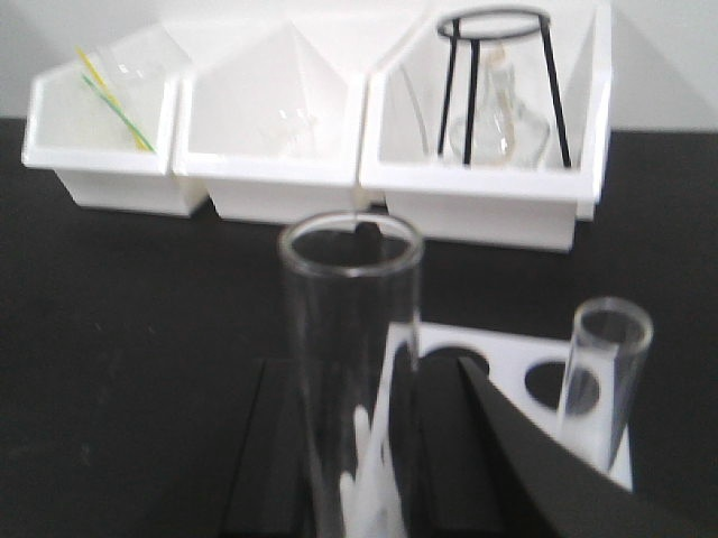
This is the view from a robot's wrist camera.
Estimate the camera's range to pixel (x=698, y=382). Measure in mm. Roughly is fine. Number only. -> 290
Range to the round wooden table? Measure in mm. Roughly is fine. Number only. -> Not in this picture.
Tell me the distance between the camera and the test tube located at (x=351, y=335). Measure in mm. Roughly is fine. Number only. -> 83
